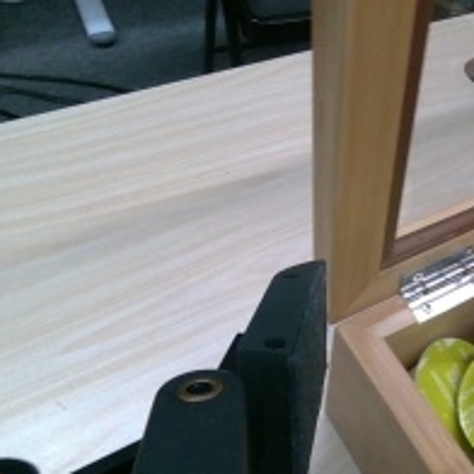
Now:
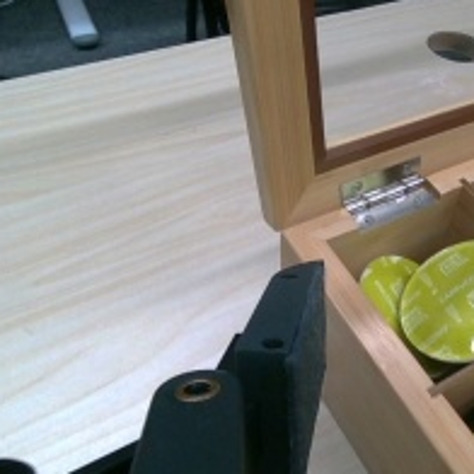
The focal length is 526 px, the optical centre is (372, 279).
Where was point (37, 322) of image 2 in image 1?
[69, 395]
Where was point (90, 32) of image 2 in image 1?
[107, 30]
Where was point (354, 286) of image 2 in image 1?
[416, 395]
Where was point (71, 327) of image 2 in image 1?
[104, 400]
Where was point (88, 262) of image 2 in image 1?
[120, 325]
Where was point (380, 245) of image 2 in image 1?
[436, 332]
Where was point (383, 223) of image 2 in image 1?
[441, 311]
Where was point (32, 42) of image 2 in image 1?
[49, 39]
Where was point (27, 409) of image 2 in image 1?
out of view
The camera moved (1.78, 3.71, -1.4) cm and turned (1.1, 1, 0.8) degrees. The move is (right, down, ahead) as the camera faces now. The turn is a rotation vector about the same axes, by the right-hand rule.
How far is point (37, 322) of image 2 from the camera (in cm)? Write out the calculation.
In image 1: (69, 395)
Lens distortion: small
With the camera's turn undone = (69, 395) rotated by (-1.1, -1, -0.8) degrees = (57, 411)
Shift in y = 411 - 322 = 89 px
Pixels from centre = 411 - 279 = 132 px
Depth = (focal length * move down - pixels from centre * move ahead) / shift = (526 * 3.71 - 132 * (-1.4)) / 89 = (1951.46 - (-184.8)) / 89 = 2136.26 / 89 = 24.0 cm
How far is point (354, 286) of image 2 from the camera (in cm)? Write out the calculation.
In image 1: (416, 395)
Lens distortion: small
With the camera's turn undone = (416, 395) rotated by (-1.1, -1, -0.8) degrees = (409, 405)
Shift in y = 405 - 286 = 119 px
Pixels from centre = 405 - 279 = 126 px
Depth = (focal length * move down - pixels from centre * move ahead) / shift = (526 * 3.71 - 126 * (-1.4)) / 119 = (1951.46 - (-176.4)) / 119 = 2127.86 / 119 = 17.9 cm
